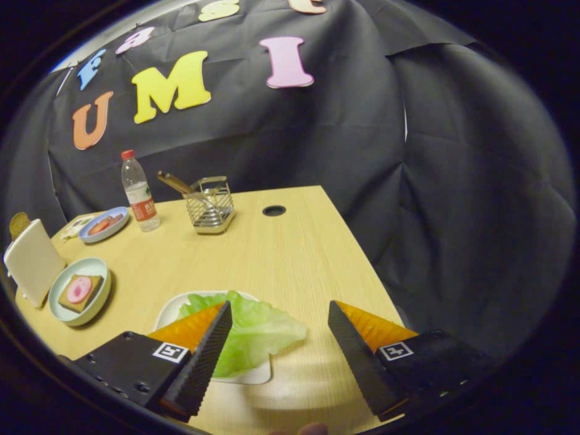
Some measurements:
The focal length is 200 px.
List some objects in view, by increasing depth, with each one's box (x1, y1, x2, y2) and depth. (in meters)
- green lettuce leaf: [178, 291, 307, 378], 0.158 m
- plastic water bottle: [121, 150, 160, 232], 0.367 m

